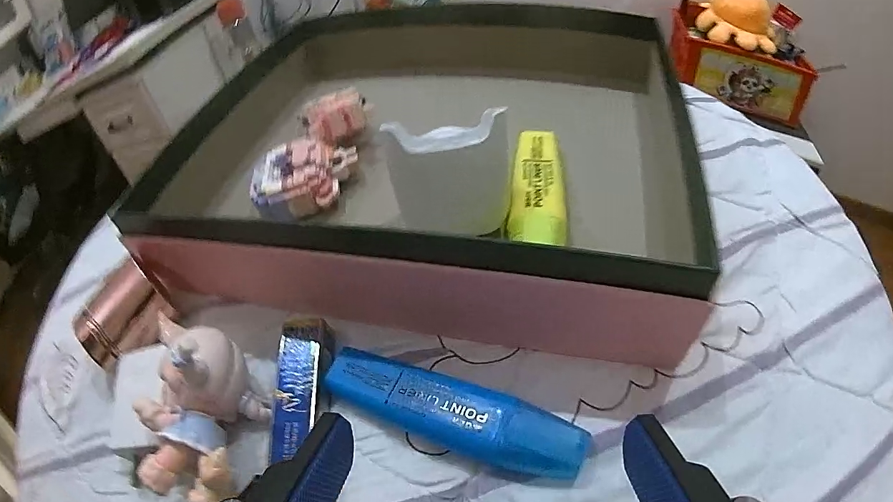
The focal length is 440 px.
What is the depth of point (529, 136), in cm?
23.3
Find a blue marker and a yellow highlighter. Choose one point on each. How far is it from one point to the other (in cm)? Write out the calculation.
Blue marker: pixel (487, 425), depth ≈ 14.8 cm
Yellow highlighter: pixel (535, 219), depth ≈ 19.1 cm
Offset in the image plane ≈ 8.2 cm
Depth offset = 19.1 − 14.8 = 4.3 cm
Total distance = √(offset in the image plane² + depth offset²) = √(8.2² + 4.3²) = 9.3 cm
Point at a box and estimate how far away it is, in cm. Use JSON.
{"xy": [630, 284], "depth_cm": 13.5}
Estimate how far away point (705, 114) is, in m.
0.267
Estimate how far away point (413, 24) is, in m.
0.286
